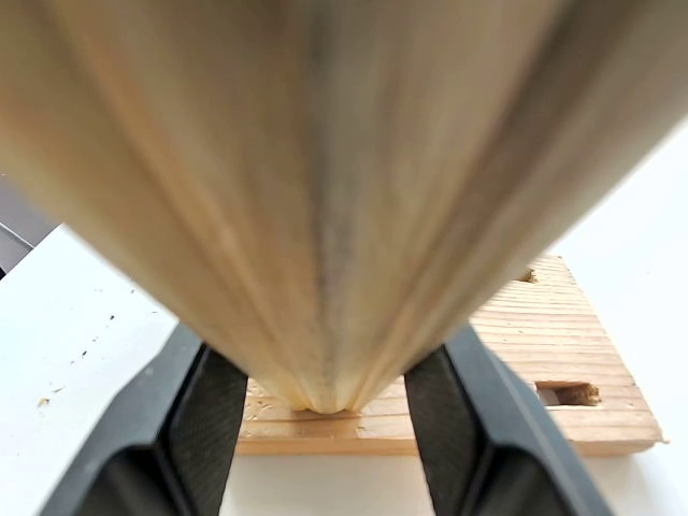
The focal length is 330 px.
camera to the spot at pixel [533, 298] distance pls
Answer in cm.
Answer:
~15.1cm
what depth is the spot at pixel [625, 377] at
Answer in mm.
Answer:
~133mm
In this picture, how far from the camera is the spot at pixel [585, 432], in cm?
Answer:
~11.7cm
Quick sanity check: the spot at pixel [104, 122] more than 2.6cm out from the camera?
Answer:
yes
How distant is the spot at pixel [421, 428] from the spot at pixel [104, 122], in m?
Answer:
~0.078m
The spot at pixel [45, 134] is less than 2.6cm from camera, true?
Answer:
no
